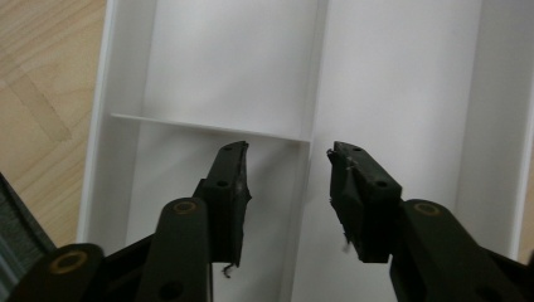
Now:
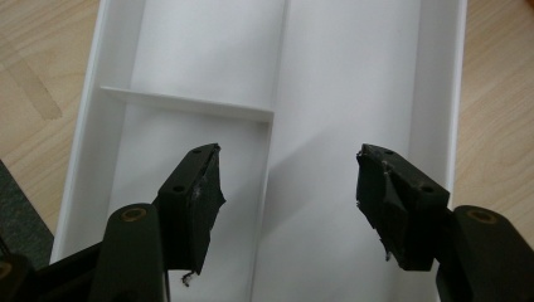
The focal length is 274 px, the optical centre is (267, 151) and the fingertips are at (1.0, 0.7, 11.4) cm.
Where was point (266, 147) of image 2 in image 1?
[300, 169]
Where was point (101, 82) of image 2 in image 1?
[111, 109]
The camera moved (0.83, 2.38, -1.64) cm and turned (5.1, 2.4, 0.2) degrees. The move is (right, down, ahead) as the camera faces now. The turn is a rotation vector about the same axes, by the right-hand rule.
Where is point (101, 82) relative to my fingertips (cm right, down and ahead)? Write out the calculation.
Match in image 1: (111, 109)
Lens distortion: small
Without the rotation = (111, 109) rotated by (-5.1, -2.4, -0.2) degrees = (97, 134)
Parallax in y = 134 − 82 = 52 px
Pixels from centre = 134 − 151 = -17 px
Depth = (focal length × move down − pixels from centre × move ahead) ÷ parallax = (274 × 2.38 − (-17) × (-1.64)) ÷ 52 = (652.12 − 27.88) ÷ 52 = 624.24 ÷ 52 = 12.0 cm
Right of the camera = (x − centre x) × depth ÷ focal length = (101 − 267) × 12.0 ÷ 274 = -7.3 cm
Down from the camera = (y − centre y) × depth ÷ focal length = (82 − 151) × 12.0 ÷ 274 = -3.0 cm
From the fingertips = (right, down, depth) − fingertips = (-7.3, -3.0, 12.0) − (1.0, 0.7, 11.4) = (-8.3, -3.7, 0.6) cm
Between the fingers? no
